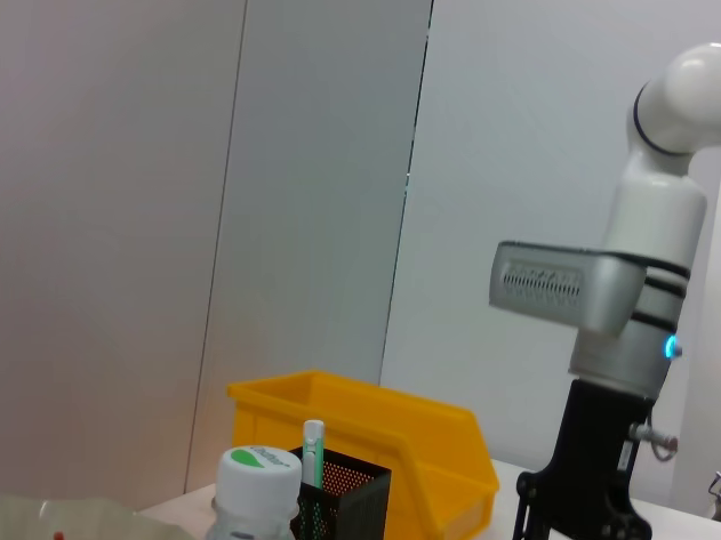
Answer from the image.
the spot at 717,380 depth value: 92.1 inches
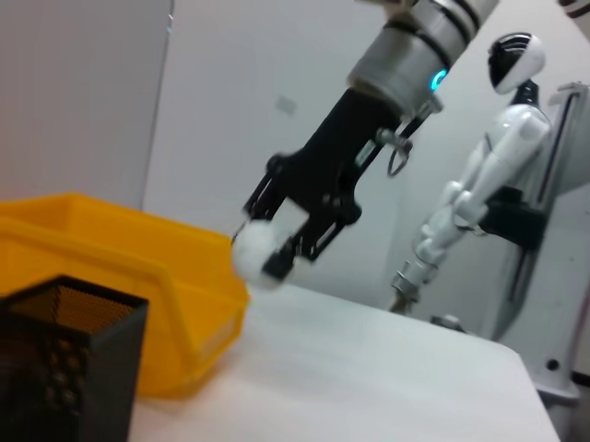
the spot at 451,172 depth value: 110.4 inches
